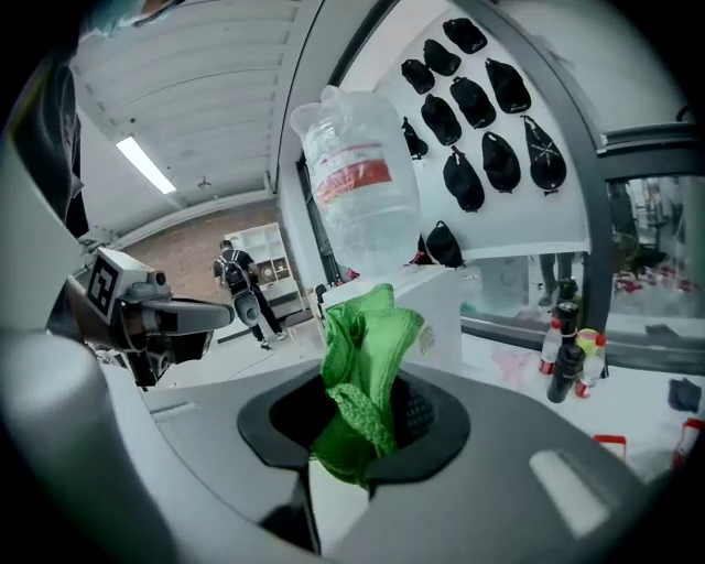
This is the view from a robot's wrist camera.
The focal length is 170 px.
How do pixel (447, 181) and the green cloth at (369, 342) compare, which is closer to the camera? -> The green cloth at (369, 342)
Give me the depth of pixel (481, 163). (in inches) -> Around 19.7in
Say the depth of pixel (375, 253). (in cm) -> Around 35.4cm
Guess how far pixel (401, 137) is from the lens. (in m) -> Around 0.321m
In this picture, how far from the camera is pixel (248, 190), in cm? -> Around 269.3cm
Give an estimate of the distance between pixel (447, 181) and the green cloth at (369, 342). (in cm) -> Around 78.4cm
